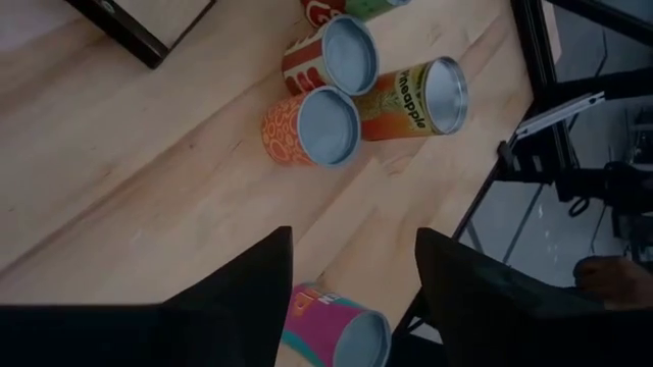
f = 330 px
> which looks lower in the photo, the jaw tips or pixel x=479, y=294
Pixel x=479, y=294
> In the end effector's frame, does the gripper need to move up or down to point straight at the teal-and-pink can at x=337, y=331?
Down
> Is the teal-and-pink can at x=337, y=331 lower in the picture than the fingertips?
Yes
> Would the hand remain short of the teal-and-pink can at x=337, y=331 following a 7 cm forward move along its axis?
Yes
